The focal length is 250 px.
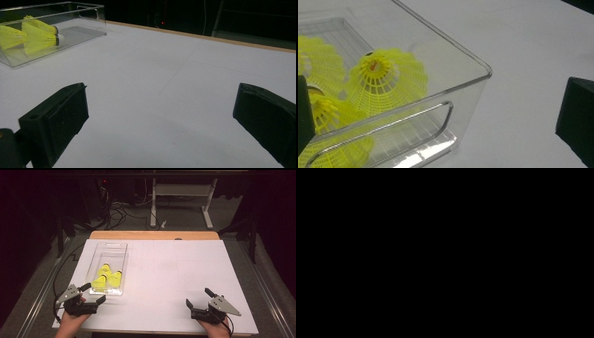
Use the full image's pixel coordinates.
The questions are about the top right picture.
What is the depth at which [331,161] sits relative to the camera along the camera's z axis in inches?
4.42

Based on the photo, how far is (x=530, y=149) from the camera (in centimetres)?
22.4

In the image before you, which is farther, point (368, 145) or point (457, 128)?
point (457, 128)

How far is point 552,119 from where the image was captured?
0.266m

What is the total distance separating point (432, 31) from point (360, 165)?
0.112 meters

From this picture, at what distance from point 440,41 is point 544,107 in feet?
0.507

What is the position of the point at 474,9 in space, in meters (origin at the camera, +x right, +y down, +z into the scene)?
(0.051, -0.136, 0.474)

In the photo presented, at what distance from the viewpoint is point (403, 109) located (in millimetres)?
123

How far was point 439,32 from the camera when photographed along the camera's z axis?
0.622ft

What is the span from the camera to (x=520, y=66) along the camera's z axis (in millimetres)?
341

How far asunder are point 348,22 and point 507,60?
218 mm

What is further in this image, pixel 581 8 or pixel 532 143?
pixel 581 8

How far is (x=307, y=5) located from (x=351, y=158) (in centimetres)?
25.3

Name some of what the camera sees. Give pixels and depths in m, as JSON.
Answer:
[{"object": "shuttlecocks", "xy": [382, 78], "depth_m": 0.198}]

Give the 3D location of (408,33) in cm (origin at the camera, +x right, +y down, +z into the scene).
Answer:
(-3.4, -4.4, 22.1)

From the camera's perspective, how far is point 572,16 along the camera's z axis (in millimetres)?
577

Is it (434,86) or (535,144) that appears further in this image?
(535,144)

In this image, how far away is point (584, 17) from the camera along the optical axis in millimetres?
589
